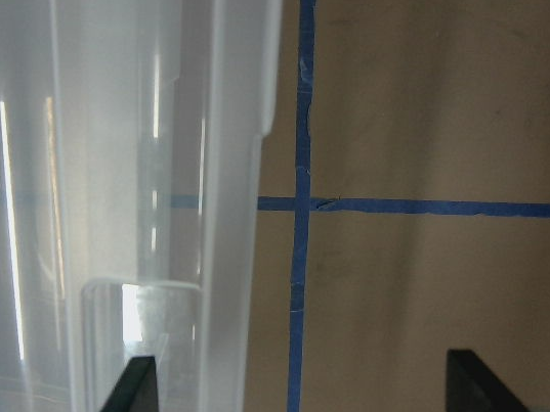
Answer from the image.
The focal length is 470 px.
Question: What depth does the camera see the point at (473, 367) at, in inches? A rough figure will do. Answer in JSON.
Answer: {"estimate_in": 5}

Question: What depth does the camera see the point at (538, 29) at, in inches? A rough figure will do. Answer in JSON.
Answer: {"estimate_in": 11}

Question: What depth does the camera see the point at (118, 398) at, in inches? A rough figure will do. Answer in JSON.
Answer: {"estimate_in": 5}

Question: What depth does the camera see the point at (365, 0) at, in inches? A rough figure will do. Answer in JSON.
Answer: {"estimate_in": 11}

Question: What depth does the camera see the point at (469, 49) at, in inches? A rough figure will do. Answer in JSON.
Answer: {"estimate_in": 12}

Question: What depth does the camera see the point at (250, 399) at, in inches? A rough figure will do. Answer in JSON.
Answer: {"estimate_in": 15}

